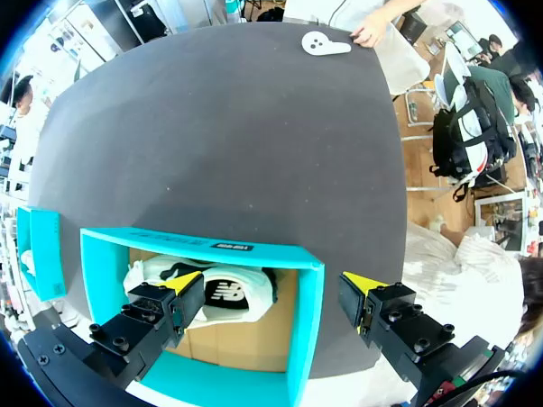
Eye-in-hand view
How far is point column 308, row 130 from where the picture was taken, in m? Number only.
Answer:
0.351
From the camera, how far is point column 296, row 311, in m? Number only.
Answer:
0.306
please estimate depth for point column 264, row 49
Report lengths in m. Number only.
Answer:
0.375
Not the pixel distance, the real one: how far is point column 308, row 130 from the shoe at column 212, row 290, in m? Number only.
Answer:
0.338
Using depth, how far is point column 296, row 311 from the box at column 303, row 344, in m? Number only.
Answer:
0.104
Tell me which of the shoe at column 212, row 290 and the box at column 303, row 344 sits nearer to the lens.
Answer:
box
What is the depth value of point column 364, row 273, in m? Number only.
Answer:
0.323
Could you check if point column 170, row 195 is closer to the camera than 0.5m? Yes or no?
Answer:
yes
